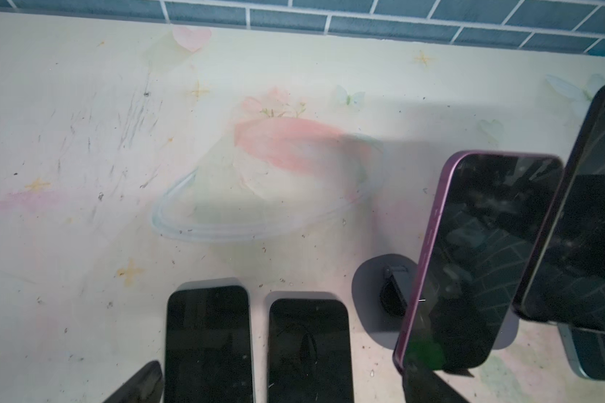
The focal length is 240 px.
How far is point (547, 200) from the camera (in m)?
0.14
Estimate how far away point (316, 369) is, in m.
0.21
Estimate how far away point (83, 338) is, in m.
0.21
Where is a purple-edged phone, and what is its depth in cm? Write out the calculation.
Location: (496, 190)
Opposite edges: (449, 370), (506, 152)
Span in the image = sqrt((506 - 449)**2 + (370 - 152)**2) = 225 px
True span ~ 14.2 cm
Depth = focal length * true span / span in the image = 240 * 14.2 / 225 = 15.1 cm
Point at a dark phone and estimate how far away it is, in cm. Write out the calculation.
Location: (209, 393)
Opposite edges: (165, 356), (251, 356)
Span in the image = 251 - 165 = 86 px
True span ~ 7.2 cm
Depth = focal length * true span / span in the image = 240 * 7.2 / 86 = 20.1 cm
